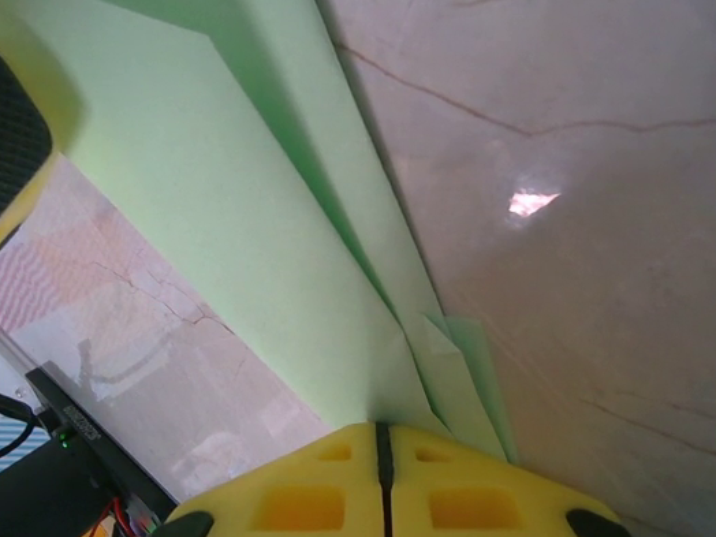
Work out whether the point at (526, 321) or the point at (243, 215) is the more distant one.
The farther one is the point at (243, 215).
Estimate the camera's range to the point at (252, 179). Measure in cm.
It's roughly 7.6cm from the lens.
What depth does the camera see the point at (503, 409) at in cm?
The camera is 7.1cm from the point at (503, 409).
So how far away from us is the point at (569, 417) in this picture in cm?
About 6.4cm from the camera.
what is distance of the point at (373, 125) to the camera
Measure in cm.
Close to 6.3cm.
